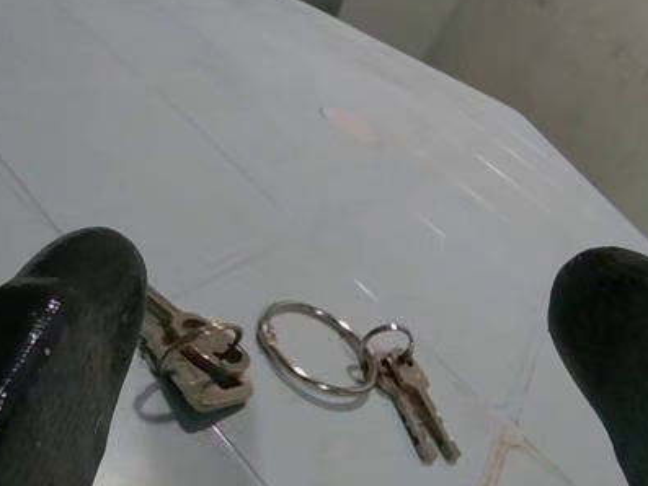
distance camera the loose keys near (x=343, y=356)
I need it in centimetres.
22.3 cm.
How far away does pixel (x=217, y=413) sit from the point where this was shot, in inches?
6.9 in.
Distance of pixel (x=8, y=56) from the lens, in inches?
11.0 in.
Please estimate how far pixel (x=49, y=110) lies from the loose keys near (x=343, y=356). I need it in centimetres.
15.1 cm.
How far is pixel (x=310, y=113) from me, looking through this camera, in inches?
17.0 in.
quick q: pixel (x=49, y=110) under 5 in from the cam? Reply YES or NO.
NO.
